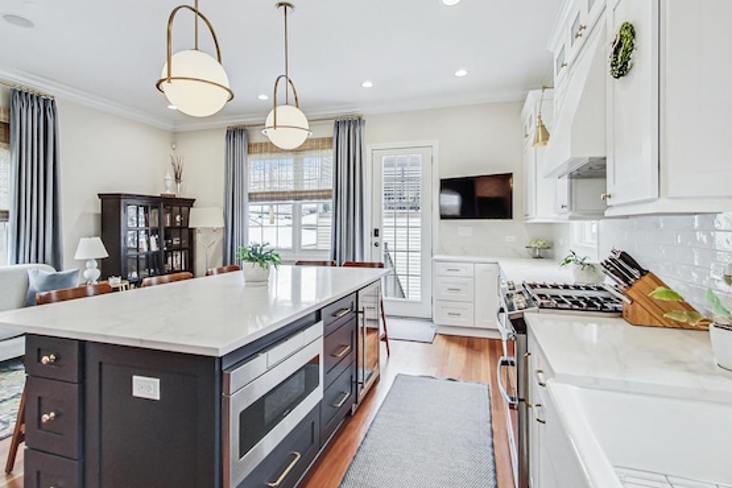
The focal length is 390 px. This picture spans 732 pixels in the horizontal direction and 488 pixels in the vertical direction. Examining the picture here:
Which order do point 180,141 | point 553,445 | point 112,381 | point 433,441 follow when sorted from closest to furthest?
point 553,445
point 112,381
point 433,441
point 180,141

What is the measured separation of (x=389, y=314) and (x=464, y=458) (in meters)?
3.20

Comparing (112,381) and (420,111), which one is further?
(420,111)

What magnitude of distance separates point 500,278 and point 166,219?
182 inches

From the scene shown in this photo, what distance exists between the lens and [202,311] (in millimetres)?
1768

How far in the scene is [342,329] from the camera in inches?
92.5

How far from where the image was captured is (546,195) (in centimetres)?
376

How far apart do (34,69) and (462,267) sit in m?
5.06

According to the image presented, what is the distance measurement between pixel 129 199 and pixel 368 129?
3.25 m

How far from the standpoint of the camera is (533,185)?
405 cm

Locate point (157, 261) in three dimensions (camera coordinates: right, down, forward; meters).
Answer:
(-2.94, 0.25, 5.44)

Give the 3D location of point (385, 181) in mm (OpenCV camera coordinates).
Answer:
(267, -859, 5331)

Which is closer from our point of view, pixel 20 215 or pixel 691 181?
pixel 691 181

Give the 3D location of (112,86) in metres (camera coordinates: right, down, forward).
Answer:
(-3.01, -1.87, 4.57)

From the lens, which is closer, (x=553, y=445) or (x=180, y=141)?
(x=553, y=445)

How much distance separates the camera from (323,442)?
2108mm

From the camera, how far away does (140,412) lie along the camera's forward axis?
1.40 metres

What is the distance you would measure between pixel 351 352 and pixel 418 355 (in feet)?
4.96

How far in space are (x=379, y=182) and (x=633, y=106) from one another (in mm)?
4068

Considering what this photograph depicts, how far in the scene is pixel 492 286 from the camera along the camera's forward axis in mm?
4321

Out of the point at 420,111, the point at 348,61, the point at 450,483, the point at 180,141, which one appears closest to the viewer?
the point at 450,483

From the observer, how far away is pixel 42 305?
199cm

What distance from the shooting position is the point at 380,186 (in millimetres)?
5346
